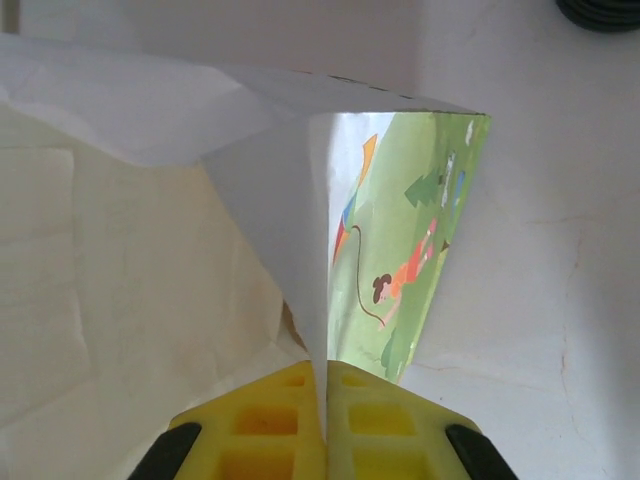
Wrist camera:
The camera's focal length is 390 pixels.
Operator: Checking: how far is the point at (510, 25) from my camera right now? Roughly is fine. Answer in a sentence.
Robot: The depth of the point at (510, 25) is 11 in.
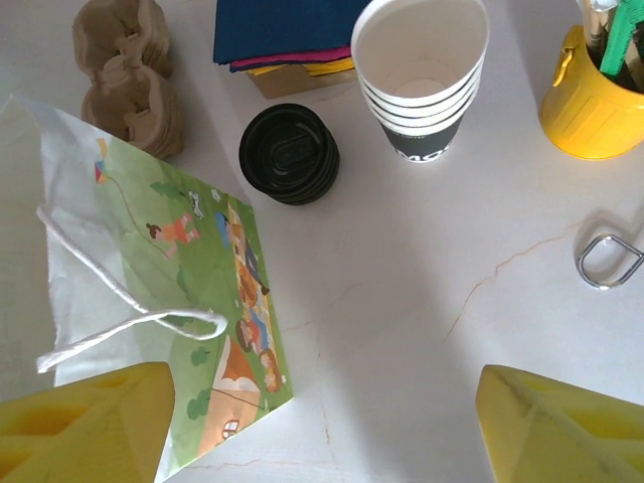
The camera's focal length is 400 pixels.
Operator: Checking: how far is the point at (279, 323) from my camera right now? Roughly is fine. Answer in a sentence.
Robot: The depth of the point at (279, 323) is 16 in.
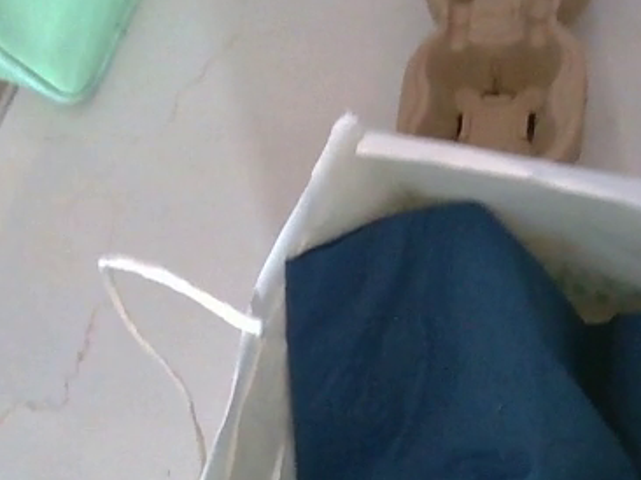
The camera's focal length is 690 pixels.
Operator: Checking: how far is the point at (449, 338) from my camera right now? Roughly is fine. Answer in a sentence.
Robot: The depth of the point at (449, 338) is 9 in.
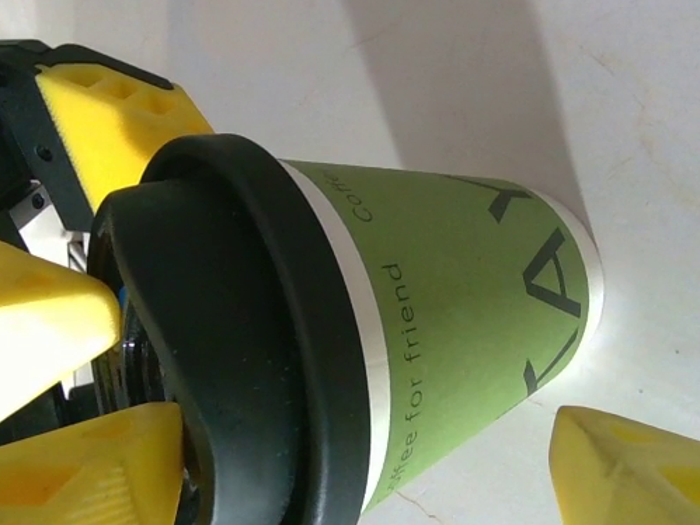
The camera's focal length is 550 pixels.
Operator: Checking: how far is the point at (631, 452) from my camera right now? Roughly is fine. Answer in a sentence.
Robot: The depth of the point at (631, 452) is 3 in.
